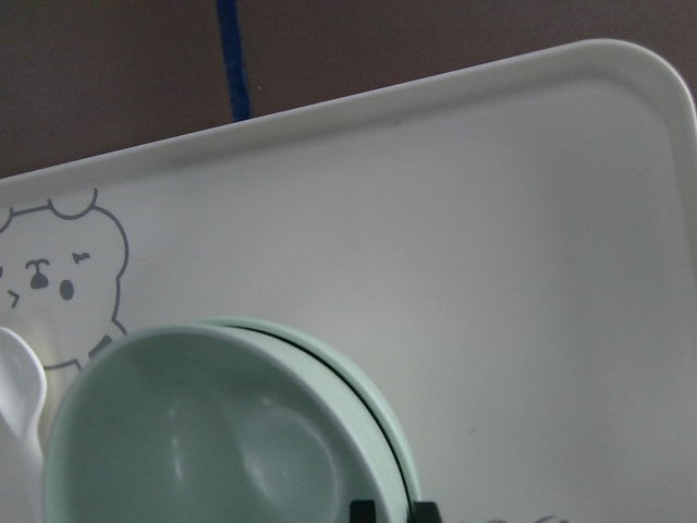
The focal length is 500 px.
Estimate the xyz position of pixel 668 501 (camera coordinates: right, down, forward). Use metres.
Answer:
(0.120, 0.091, 0.189)

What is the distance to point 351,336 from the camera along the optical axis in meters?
0.221

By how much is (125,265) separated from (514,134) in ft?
0.630

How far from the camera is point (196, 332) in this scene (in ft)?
0.607

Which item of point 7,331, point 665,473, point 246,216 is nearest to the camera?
point 665,473

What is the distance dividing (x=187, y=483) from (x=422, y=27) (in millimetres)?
214

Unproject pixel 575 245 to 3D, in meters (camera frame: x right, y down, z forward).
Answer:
(0.089, -0.006, 0.199)

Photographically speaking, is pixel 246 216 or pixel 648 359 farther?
pixel 246 216

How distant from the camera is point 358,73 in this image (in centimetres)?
22.3

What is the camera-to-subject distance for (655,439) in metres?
0.190

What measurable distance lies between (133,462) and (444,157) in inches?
6.85

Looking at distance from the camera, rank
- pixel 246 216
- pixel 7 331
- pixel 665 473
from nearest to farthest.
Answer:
pixel 665 473, pixel 246 216, pixel 7 331

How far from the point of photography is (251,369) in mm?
199

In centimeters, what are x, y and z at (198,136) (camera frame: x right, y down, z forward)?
(-7.2, -5.9, 24.1)

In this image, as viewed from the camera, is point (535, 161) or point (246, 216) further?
point (246, 216)

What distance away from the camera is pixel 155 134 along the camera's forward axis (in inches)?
9.81

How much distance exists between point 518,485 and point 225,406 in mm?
122

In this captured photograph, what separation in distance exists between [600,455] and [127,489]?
183mm

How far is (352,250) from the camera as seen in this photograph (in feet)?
0.727

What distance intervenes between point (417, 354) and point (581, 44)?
141 millimetres

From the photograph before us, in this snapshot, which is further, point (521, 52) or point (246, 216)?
point (246, 216)

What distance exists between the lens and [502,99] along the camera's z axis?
0.207 m

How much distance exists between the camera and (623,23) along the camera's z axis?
19.7cm
